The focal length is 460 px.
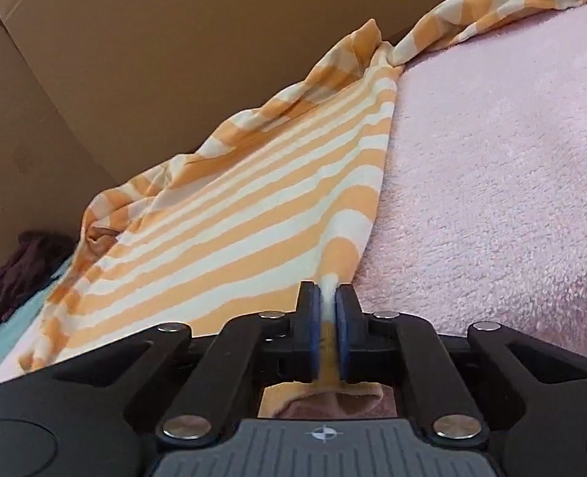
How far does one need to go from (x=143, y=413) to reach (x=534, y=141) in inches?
7.53

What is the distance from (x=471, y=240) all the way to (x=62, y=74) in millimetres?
655

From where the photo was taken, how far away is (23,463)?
5.0 centimetres

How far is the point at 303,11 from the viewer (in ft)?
1.627

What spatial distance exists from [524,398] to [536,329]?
0.246ft

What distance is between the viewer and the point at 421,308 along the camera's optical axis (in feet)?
0.517

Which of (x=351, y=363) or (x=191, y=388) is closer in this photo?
(x=191, y=388)

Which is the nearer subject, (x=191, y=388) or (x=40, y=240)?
(x=191, y=388)

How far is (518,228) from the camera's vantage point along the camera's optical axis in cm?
15.4

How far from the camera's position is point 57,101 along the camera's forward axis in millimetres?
639

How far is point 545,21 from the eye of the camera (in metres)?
0.285

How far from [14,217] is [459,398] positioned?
3.315 feet

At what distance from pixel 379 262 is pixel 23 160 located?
801 mm

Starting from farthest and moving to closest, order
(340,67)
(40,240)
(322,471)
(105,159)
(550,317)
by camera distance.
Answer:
(40,240)
(105,159)
(340,67)
(550,317)
(322,471)

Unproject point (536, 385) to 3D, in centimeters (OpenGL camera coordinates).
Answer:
(3.8, -2.5, -6.5)

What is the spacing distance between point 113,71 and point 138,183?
17.4 cm

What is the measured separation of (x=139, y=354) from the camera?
83 mm

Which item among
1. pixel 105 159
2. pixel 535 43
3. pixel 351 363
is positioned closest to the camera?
pixel 351 363

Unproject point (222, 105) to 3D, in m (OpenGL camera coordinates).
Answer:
(-0.096, 0.176, -0.596)

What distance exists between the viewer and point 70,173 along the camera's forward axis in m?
0.754

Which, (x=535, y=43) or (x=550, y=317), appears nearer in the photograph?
(x=550, y=317)

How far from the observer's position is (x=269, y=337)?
9.8cm

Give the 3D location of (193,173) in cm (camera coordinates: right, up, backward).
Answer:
(-11.1, 7.0, -50.1)
